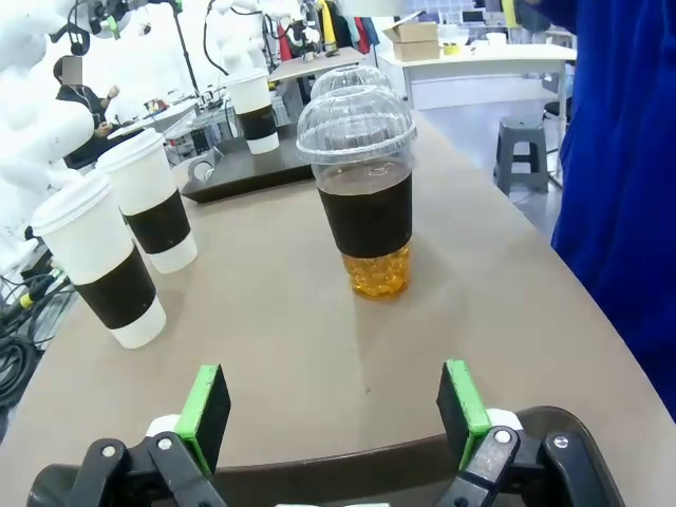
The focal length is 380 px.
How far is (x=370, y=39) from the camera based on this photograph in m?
3.61

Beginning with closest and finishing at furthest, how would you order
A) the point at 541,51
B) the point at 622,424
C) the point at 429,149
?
the point at 622,424, the point at 429,149, the point at 541,51

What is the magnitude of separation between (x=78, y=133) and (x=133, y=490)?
2.807ft

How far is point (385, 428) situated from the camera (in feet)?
0.78

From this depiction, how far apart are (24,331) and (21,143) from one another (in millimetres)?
406

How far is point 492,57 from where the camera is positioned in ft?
5.05

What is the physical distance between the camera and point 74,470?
20.2cm

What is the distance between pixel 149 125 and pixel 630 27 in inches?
96.41

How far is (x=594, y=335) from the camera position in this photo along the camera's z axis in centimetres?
25.4

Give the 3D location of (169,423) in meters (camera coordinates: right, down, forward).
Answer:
(-0.051, 0.048, 0.101)

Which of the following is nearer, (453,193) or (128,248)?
(128,248)

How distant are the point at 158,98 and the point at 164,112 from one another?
257mm

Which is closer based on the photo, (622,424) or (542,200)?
(622,424)

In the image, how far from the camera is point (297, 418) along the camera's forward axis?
25.5 centimetres

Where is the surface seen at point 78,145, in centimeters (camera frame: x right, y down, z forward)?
(-58.3, -26.6, 69.3)

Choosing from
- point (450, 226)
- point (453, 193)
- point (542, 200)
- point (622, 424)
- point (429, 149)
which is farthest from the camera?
point (542, 200)

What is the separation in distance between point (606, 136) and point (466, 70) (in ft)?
5.19

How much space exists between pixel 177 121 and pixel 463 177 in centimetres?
224.3

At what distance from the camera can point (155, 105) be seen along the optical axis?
82.40 inches

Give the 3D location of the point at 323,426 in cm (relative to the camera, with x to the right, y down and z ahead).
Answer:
(-1.0, 11.1, 24.7)

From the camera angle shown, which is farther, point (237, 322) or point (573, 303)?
point (237, 322)

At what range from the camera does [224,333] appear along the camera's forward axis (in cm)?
34.3

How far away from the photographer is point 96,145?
237.9 centimetres
